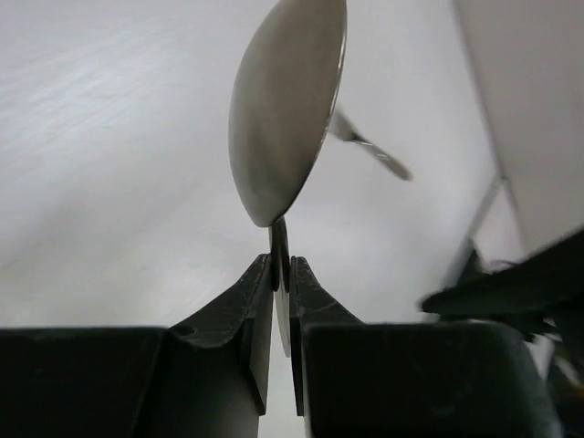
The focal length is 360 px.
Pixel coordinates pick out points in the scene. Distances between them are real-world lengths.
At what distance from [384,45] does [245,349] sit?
0.490 metres

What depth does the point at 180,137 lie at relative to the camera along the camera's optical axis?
0.286m

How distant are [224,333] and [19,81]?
0.239 m

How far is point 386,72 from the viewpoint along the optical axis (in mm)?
467

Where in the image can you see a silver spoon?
[287, 101]

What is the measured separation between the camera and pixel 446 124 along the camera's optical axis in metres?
0.581

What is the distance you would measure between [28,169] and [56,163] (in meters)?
0.015

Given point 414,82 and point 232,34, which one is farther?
point 414,82

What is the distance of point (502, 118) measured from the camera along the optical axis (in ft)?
2.225

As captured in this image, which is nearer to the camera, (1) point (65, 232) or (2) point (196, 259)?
(1) point (65, 232)

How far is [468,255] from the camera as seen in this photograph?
2.134 feet

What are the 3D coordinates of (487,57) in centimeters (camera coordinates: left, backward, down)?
(-34.0, -62.2, -29.3)

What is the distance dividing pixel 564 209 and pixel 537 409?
88.3cm

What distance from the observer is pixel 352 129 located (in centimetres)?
42.6

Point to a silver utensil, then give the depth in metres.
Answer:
(370,151), 0.449 metres

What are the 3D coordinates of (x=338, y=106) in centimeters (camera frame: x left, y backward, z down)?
(-5.0, -40.8, -13.5)

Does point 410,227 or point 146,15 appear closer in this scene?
point 146,15

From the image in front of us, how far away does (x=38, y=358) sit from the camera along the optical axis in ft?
0.106

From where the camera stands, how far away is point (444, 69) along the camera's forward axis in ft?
1.879
